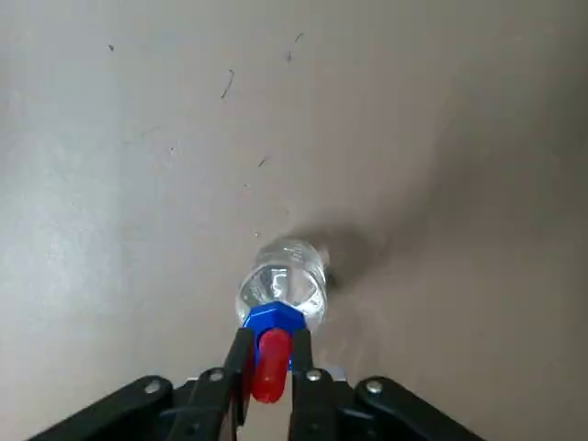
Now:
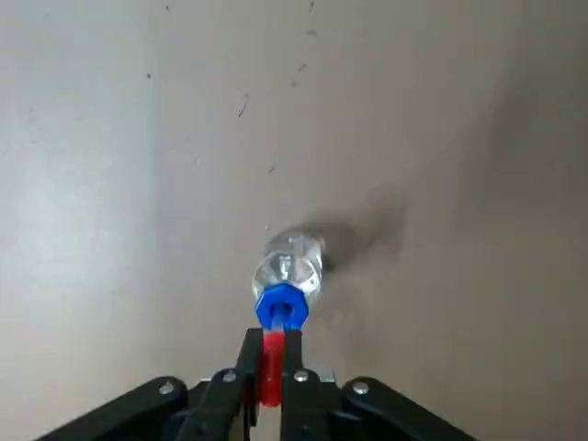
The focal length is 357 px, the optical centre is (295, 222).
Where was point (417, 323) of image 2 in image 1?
[439, 351]
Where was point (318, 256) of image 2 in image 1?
[320, 269]
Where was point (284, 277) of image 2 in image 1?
[277, 295]
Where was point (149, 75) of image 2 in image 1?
[111, 47]
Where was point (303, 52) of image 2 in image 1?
[301, 18]
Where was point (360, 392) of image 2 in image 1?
on the gripper
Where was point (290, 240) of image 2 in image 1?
[286, 249]
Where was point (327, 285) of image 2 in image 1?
[332, 304]
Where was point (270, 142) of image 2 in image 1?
[260, 129]
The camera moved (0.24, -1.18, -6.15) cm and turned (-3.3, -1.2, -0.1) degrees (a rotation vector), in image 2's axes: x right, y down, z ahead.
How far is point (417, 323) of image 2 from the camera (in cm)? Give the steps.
Match in image 1: (439, 351)
Lens distortion: small
With the camera's turn undone = (439, 351) rotated by (3.3, 1.2, 0.1) degrees = (445, 329)
Parallax in x = 445 − 417 = 28 px
Pixels from centre = 445 − 295 = 150 px
Depth = (focal length × move right − pixels from centre × move ahead) ÷ parallax = (357 × 0.24 − 150 × (-6.15)) ÷ 28 = (85.68 − (-922.5)) ÷ 28 = 1008.18 ÷ 28 = 36.0 cm
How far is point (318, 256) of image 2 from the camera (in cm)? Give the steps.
Match in image 1: (320, 269)
Lens distortion: small
With the camera's turn undone = (320, 269) rotated by (3.3, 1.2, 0.1) degrees = (327, 248)
Parallax in x = 327 − 318 = 9 px, too small to triangulate
Depth ≈ 31.4 cm
